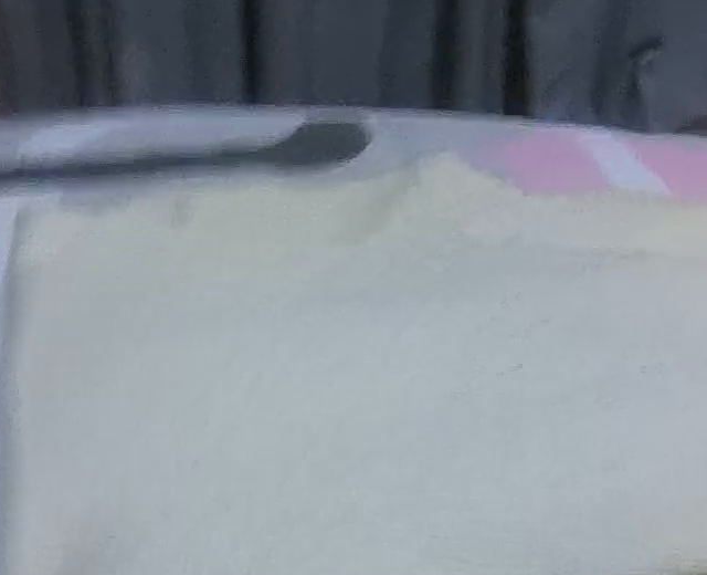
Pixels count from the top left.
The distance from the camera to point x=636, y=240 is 0.270 m.
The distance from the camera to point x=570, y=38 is 1.152 m.
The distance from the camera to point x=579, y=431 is 0.187 m.
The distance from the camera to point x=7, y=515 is 0.156 m.
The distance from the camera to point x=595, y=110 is 1.199 m.
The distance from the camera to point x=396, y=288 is 0.233 m.
